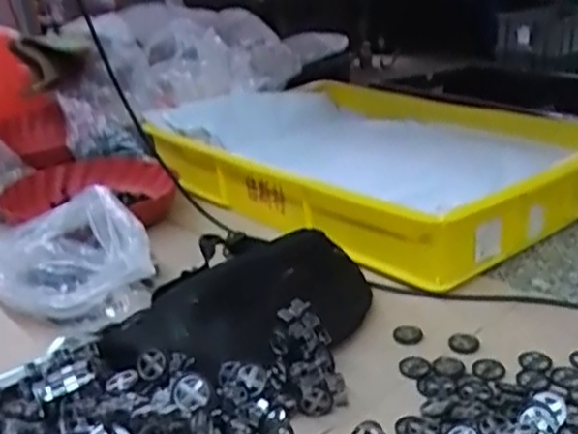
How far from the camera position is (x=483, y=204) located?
2.347 feet

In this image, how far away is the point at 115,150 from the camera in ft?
3.908

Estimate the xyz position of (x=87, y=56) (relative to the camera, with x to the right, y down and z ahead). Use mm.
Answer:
(-350, -278, 1209)

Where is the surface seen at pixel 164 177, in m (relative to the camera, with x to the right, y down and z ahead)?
(-0.189, -0.059, 1.055)

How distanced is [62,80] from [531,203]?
2.945ft

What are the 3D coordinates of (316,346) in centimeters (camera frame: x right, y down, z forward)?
(2.3, 11.0, 59.1)

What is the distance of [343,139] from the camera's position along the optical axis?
1212 millimetres

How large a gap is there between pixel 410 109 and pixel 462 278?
1.867 ft

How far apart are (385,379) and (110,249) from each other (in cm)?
30.9

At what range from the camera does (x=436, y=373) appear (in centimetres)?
59.5

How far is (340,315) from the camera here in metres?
0.709

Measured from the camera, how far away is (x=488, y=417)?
0.515 meters

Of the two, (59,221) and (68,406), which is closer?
(68,406)

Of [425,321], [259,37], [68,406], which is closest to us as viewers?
[68,406]

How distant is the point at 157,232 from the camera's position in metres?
0.923

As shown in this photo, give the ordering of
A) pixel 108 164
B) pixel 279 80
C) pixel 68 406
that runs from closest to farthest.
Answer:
pixel 68 406 < pixel 108 164 < pixel 279 80

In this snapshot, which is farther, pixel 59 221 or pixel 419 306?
pixel 59 221

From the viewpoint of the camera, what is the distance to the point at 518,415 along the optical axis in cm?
50.6

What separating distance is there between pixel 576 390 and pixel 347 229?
12.28 inches

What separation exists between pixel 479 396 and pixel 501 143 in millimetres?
487

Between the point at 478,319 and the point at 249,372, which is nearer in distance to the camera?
the point at 249,372

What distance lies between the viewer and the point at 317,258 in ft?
2.266

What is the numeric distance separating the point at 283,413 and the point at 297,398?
5.8 cm
